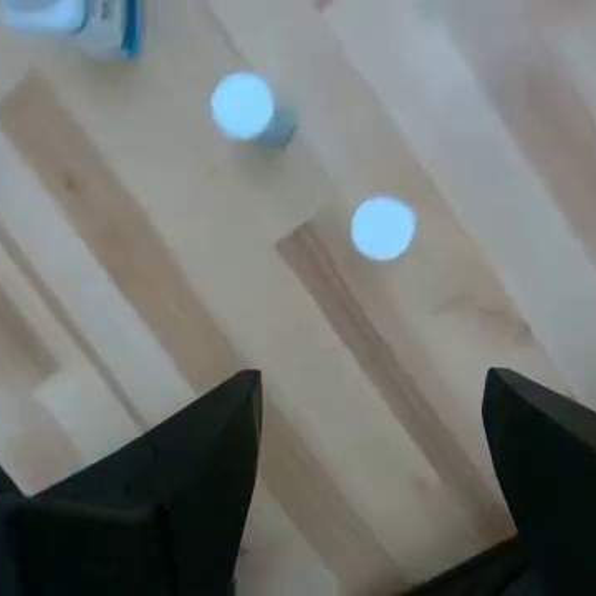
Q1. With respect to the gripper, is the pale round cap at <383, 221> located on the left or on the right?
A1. That's right.

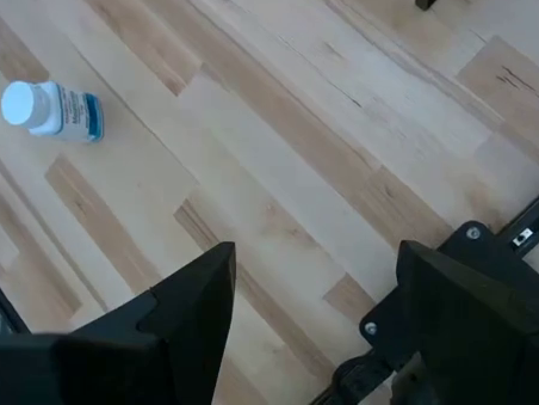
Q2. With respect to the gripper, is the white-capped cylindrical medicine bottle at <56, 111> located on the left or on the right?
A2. That's left.

